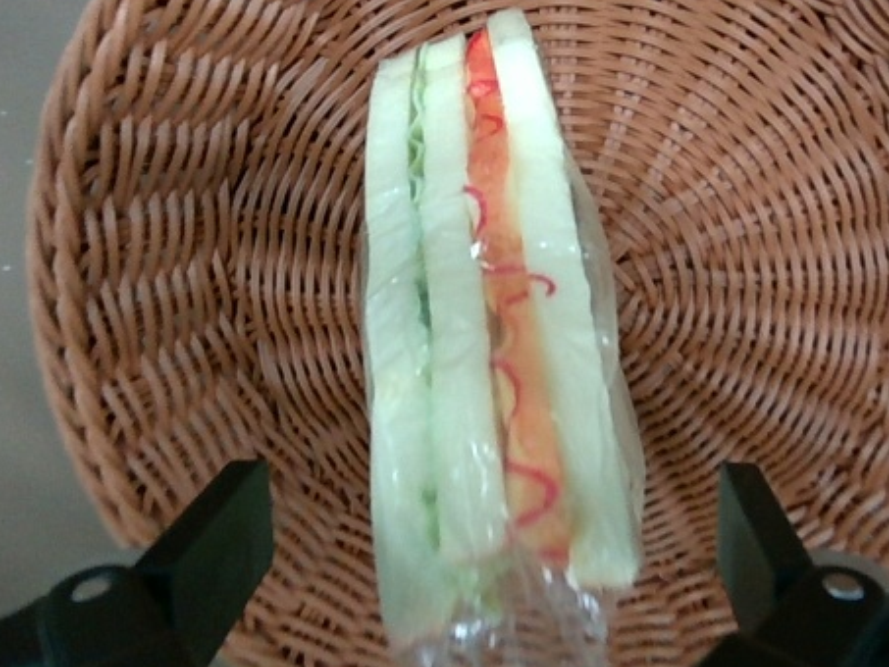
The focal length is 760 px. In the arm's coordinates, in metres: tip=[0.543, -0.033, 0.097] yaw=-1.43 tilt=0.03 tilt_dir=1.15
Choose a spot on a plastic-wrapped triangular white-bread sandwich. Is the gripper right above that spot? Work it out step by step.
Plastic-wrapped triangular white-bread sandwich: at (493, 361)
Going straight down, the gripper lands at: (500, 475)
Offset right in the image: about 0.000 m
Offset up in the image: about 0.028 m
Image right, in the arm's axes = (cos(yaw), sin(yaw)) = (cos(-1.43), sin(-1.43)) = (0.140, -0.990)
Image up, in the arm's axes = (-sin(yaw), cos(yaw)) = (0.990, 0.140)
Move = offset right * image right + offset up * image up = 0.000 * (0.140, -0.990) + 0.028 * (0.990, 0.140) = (0.028, 0.004) m
Goal = tip + move = (0.543, -0.033) + (0.028, 0.004) = (0.571, -0.029) m
Distance to move = sqrt(0.028^2 + 0.004^2) = 0.028 m
Lined up (within 0.02 m)? 0.028 >= 0.02, so no
